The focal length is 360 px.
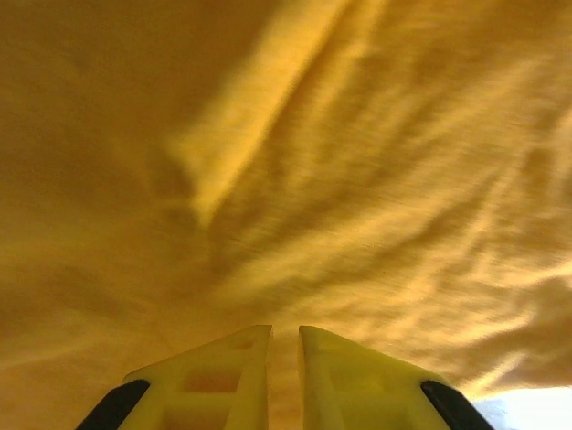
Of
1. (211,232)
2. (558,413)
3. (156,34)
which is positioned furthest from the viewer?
(558,413)

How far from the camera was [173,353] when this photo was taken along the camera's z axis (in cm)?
10.1

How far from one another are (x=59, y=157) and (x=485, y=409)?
0.588 ft

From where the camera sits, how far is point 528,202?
9.6 cm

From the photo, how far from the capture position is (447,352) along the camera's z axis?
0.127 m

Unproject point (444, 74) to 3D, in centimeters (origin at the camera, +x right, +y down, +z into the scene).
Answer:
(3.3, -2.9, 7.4)

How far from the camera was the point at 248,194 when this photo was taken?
80mm

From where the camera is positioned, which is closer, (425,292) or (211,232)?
(211,232)

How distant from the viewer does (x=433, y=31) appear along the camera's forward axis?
0.227 ft

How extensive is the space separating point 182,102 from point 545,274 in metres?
0.120

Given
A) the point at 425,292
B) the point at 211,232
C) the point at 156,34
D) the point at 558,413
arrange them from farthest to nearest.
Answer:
the point at 558,413 → the point at 425,292 → the point at 211,232 → the point at 156,34

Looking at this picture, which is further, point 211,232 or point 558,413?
point 558,413

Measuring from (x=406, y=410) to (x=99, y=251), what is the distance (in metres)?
0.068

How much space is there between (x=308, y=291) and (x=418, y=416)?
4.7 cm

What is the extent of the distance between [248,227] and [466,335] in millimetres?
90

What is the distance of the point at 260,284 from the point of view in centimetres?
9.4

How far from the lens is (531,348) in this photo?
0.133 m

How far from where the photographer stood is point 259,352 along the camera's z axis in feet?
0.246

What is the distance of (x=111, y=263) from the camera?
8.1 centimetres

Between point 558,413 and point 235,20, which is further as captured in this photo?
point 558,413

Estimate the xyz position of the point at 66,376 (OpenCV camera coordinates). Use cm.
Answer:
(-6.1, 4.5, 9.8)

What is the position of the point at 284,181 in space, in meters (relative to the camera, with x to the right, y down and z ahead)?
(0.000, -0.007, 0.080)
